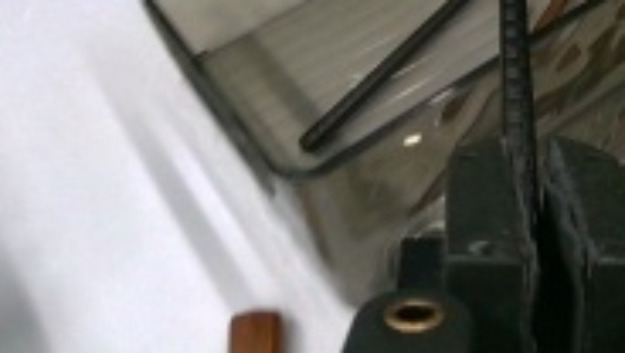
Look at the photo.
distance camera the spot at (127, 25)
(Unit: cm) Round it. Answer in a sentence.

Along the camera's viewing axis, the spot at (127, 25) is 36cm out.

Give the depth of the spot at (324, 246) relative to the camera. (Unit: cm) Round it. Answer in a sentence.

The camera sees the spot at (324, 246) at a depth of 20cm.

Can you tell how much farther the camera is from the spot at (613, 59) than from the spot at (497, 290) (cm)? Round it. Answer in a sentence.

The camera's distance to the spot at (613, 59) is greater than its distance to the spot at (497, 290) by 13cm.

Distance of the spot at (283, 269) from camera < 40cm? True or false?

true

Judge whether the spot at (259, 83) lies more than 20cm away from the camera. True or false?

true

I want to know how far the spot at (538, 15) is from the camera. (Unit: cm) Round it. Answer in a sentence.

The estimated depth of the spot at (538, 15) from the camera is 29cm.

